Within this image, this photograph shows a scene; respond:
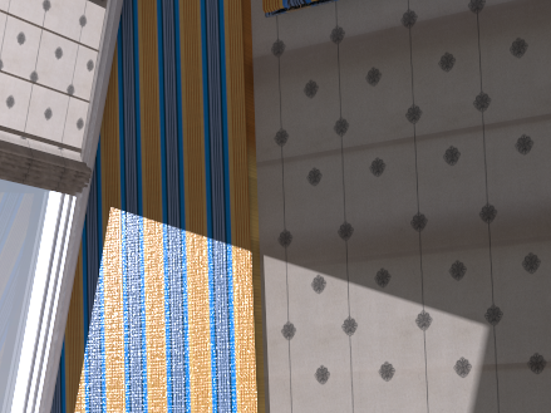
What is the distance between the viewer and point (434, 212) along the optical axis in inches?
189

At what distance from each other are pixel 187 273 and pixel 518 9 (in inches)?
75.8

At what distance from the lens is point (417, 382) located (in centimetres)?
473

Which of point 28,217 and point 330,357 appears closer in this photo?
point 330,357

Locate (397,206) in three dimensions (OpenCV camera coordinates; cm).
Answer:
(53, 0, 489)

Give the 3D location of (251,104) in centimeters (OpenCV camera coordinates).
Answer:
(-11, -48, 537)

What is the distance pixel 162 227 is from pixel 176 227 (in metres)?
0.08

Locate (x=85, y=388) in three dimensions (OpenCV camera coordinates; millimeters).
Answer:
(-958, 918, 5555)

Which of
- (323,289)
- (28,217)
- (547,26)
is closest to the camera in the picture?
(547,26)

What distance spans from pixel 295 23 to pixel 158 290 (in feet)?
4.69

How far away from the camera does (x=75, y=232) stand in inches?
222

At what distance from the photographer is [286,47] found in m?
5.29

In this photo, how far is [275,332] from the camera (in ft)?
16.7

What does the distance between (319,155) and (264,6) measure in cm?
76

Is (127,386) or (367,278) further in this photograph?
(127,386)

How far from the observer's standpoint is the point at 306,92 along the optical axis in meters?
5.20

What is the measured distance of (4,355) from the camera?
30038 mm

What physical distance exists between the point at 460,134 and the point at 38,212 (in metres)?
27.5

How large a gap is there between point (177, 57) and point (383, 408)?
202cm

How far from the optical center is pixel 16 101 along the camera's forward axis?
17.2 feet

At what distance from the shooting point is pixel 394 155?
493 centimetres

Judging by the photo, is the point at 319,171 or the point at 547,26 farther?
the point at 319,171

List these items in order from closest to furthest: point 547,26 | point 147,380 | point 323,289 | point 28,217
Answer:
point 547,26, point 323,289, point 147,380, point 28,217
